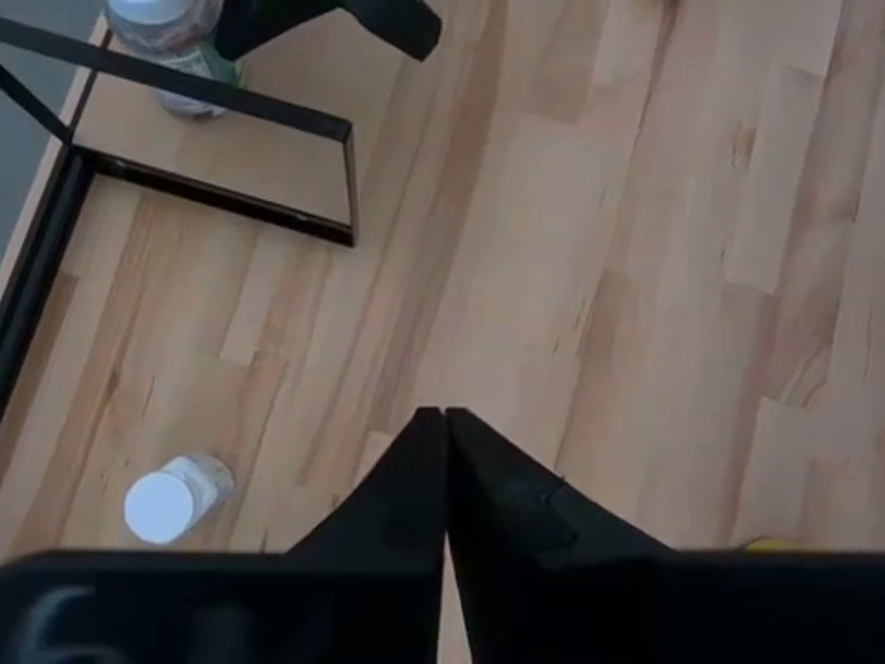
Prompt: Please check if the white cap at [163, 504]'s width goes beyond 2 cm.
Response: yes

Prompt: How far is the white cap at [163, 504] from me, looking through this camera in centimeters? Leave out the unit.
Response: 33.3

